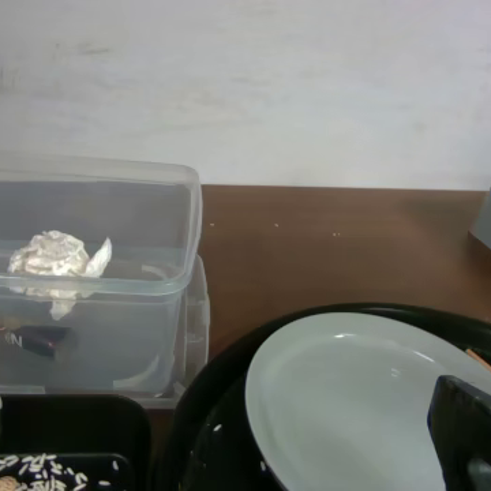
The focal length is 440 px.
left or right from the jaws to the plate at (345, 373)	Right.
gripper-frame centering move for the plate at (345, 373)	10 cm right and 16 cm down.
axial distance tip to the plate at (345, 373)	18 cm.
